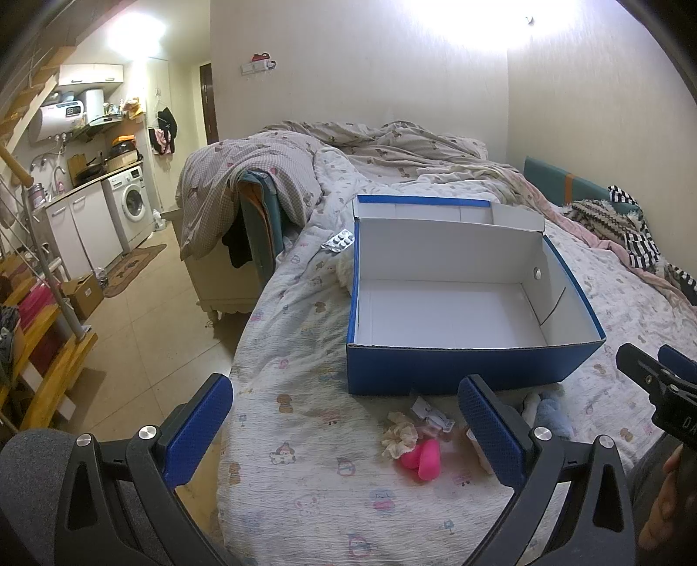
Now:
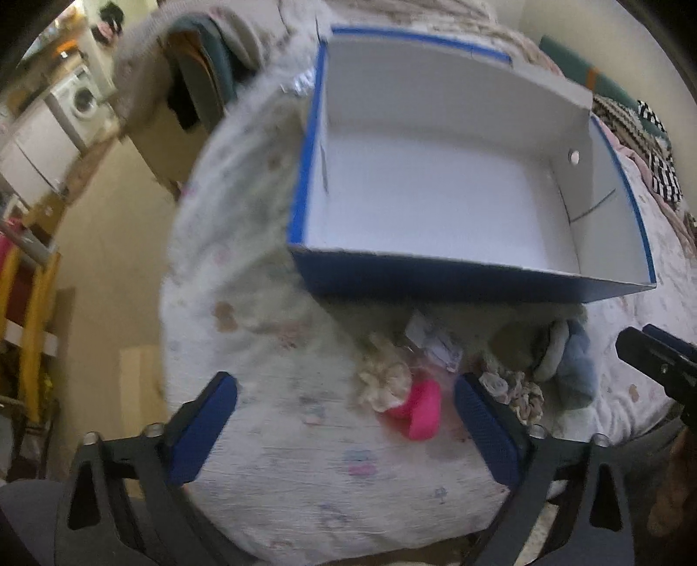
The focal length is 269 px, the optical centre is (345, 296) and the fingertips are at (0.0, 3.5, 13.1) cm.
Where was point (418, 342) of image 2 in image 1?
[421, 415]
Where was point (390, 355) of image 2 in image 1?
[402, 421]
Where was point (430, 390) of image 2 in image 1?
[431, 442]
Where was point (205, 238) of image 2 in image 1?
[269, 351]
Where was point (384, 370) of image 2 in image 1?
[398, 431]
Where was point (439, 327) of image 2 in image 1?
[436, 408]
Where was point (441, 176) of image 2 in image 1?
[437, 312]
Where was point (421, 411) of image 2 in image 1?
[426, 455]
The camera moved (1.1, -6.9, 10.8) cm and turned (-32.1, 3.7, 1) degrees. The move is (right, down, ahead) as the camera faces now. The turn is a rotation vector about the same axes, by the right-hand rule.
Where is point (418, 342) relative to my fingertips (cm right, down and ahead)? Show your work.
Match in image 1: (421, 415)
Lens distortion: too large to triangulate
Depth: about 19.4 cm
Right of the camera: about 5.4 cm
Down from the camera: about 3.5 cm
From the fingertips = (right, down, depth) - fingertips = (5.4, 3.5, 19.4) - (0.0, 3.5, 13.1) = (5.4, 0.0, 6.3) cm
Between the fingers? no
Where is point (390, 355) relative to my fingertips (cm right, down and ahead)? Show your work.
Match in image 1: (402, 421)
Lens distortion: too large to triangulate
Depth: about 18.7 cm
Right of the camera = (x - centre x) * depth / focal length = (390 - 345) * 18.7 / 269 = 3.1 cm
Down from the camera = (y - centre y) * depth / focal length = (355 - 296) * 18.7 / 269 = 4.1 cm
From the fingertips = (right, down, depth) - fingertips = (3.1, 4.1, 18.7) - (0.0, 3.5, 13.1) = (3.1, 0.6, 5.6) cm
Between the fingers? no
